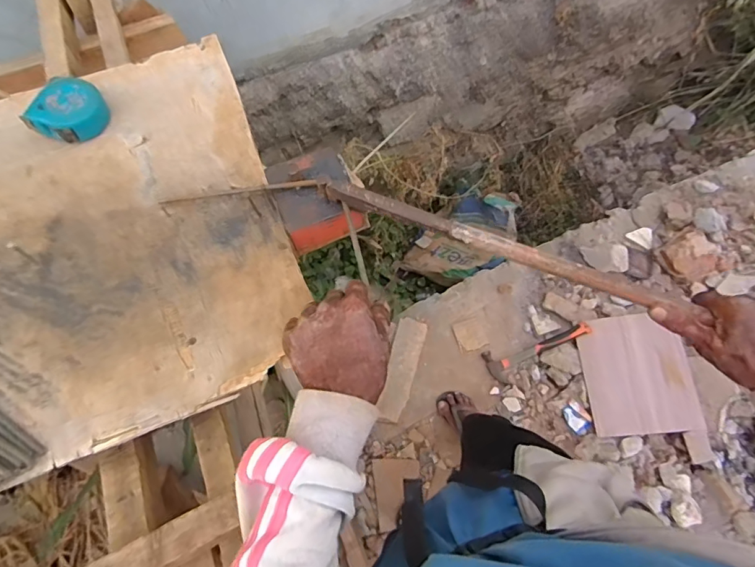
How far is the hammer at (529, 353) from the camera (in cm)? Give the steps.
Edges: (484, 362), (591, 330)
Physical span across the view ≈ 34.6 cm
Span in pixels = √((591 − 484)² + (362 − 330)²) = 112 px
Focal length ≈ 480 px
Depth = focal length × physical span ÷ span in pixels = 480 × 34.6 ÷ 112 = 148.3 cm
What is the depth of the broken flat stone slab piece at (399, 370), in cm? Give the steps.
Edges: (415, 319), (387, 423)
Physical span across the view ≈ 34.0 cm
Span in pixels = √((415 − 387)² + (423 − 319)²) = 108 px
Depth = focal length × physical span ÷ span in pixels = 480 × 34.0 ÷ 108 = 151.1 cm
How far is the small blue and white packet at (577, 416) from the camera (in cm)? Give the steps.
Edges: (564, 405), (590, 433)
Physical span across the view ≈ 11.1 cm
Span in pixels = √((590 − 564)² + (433 − 405)²) = 38 px
Depth = focal length × physical span ÷ span in pixels = 480 × 11.1 ÷ 38 = 140.2 cm
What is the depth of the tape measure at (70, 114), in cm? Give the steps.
Edges: (20, 115), (111, 115)
Physical span across the view ≈ 11.6 cm
Span in pixels = 111 − 20 = 91 px
Depth = focal length × physical span ÷ span in pixels = 480 × 11.6 ÷ 91 = 61.2 cm
